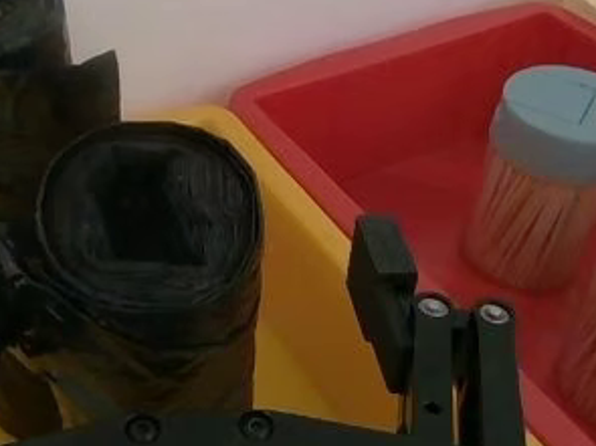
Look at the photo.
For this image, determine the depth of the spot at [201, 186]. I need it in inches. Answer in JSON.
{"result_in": 5.8}
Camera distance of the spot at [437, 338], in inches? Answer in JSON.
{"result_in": 6.2}
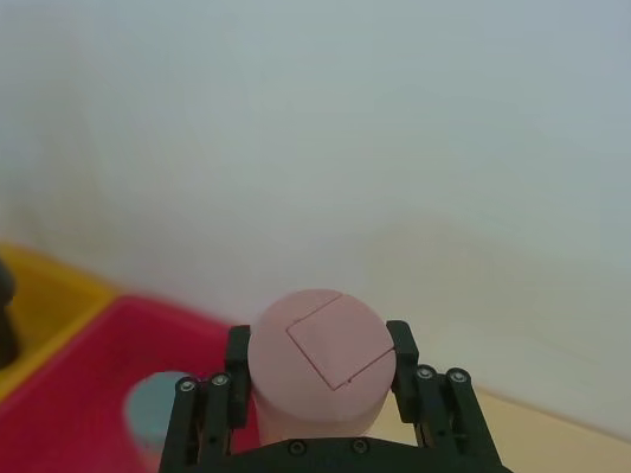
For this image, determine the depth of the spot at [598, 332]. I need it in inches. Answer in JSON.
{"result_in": 10.6}
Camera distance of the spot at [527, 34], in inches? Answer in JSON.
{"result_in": 8.0}
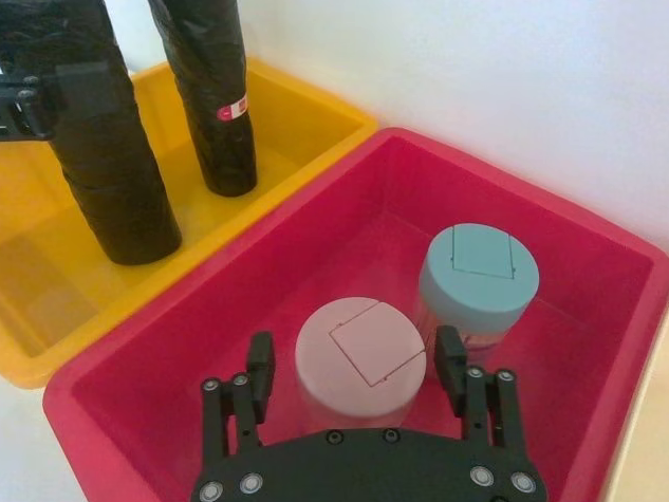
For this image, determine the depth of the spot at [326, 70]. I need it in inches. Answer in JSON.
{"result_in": 11.9}
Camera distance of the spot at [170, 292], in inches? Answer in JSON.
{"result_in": 7.3}
